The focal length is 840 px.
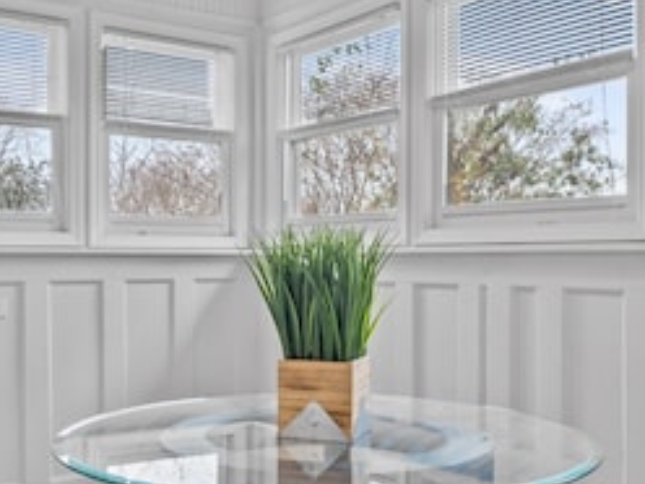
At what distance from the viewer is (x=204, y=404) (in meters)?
2.06

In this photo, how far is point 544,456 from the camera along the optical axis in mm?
1521

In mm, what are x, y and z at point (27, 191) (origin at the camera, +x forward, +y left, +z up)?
(3798, 1338, 225)

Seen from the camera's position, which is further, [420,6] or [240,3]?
[240,3]

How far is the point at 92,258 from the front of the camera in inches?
152

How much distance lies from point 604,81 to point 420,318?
116cm

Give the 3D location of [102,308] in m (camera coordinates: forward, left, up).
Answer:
(3.87, 1.02, -0.31)

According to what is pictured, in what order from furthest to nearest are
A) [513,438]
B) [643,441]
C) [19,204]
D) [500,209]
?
[19,204] → [500,209] → [643,441] → [513,438]

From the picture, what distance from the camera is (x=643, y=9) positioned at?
2620 millimetres

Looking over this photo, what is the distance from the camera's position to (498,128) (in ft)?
10.6

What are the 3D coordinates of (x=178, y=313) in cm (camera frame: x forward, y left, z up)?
(410, 71, -36)

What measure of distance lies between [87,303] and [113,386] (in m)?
0.41

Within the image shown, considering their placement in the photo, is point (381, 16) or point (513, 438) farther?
point (381, 16)

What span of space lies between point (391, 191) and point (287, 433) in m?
2.19

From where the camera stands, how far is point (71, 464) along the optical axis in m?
1.44

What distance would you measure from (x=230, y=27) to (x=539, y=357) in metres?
2.43

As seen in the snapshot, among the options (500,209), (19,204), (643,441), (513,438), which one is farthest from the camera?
(19,204)

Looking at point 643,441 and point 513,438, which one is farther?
point 643,441

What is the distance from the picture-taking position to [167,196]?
4192 millimetres

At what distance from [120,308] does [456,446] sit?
2.62m

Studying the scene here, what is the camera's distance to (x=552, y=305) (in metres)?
2.85

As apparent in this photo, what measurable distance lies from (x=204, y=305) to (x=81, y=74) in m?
1.25

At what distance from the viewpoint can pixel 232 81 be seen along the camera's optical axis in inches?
172
